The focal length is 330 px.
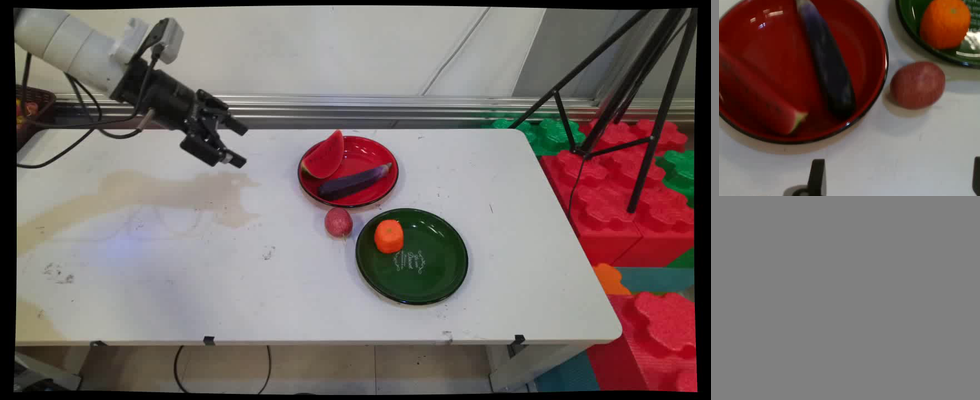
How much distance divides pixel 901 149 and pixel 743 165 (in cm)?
19.8

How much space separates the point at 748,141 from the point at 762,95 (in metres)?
0.082

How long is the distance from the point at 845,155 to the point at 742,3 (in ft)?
0.868

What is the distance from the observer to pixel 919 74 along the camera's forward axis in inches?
15.89

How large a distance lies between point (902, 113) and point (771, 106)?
173mm

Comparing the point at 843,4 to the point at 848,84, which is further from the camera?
the point at 843,4

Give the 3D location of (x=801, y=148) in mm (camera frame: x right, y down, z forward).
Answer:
(-61, 64, 417)

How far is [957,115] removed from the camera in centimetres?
44.1

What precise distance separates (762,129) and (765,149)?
0.084ft

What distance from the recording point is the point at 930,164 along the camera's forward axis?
410mm

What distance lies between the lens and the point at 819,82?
44.3 centimetres

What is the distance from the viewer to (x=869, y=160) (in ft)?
1.351

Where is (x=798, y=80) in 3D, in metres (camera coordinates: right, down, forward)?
(-0.071, -0.024, 0.459)

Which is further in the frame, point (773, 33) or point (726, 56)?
point (773, 33)

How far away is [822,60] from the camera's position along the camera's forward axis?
1.430 ft

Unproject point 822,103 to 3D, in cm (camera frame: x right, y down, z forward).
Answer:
(-3.6, 0.7, 44.2)

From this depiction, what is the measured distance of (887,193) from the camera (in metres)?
0.393

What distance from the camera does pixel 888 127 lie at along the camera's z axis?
43.2cm

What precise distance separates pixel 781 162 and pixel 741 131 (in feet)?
0.204

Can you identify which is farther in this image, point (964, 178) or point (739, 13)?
point (739, 13)

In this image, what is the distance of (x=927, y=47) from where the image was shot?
1.485 feet
